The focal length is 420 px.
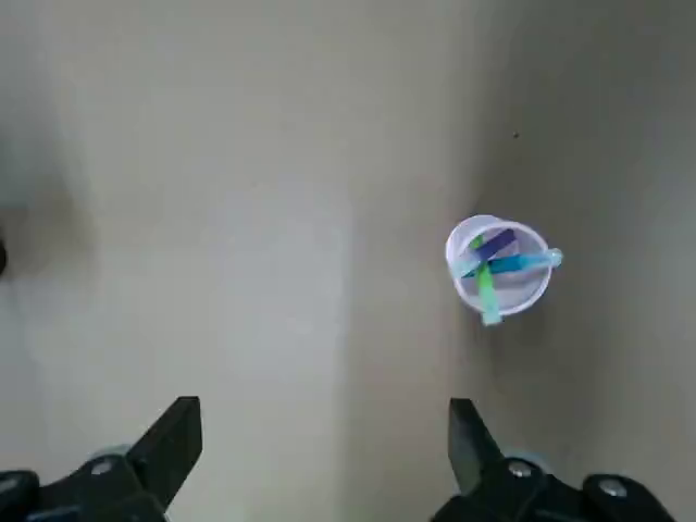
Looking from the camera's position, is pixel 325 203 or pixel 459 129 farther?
pixel 325 203

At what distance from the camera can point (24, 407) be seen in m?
0.607

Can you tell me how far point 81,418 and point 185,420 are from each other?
0.608 m

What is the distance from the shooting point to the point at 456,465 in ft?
0.419

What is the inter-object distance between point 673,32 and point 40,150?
0.711 m

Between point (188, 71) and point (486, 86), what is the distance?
12.95 inches

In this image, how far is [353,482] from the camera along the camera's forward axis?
58.2 centimetres

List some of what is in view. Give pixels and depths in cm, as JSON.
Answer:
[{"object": "pink cup", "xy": [522, 291], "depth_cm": 41.7}]

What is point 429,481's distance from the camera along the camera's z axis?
0.570 metres

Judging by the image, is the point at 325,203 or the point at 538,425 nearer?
the point at 325,203

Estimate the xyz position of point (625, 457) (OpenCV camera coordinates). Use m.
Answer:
(0.351, 0.242, 0.531)

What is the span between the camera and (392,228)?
49.3 centimetres

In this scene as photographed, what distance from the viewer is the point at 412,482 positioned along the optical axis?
0.573 metres

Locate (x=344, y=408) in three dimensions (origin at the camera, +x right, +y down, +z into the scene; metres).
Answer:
(-0.007, 0.186, 0.556)

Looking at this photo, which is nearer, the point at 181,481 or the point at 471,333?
the point at 181,481

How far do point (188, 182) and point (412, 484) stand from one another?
49.1 centimetres

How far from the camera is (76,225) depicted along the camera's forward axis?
530 millimetres

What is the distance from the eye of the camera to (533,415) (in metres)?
0.531
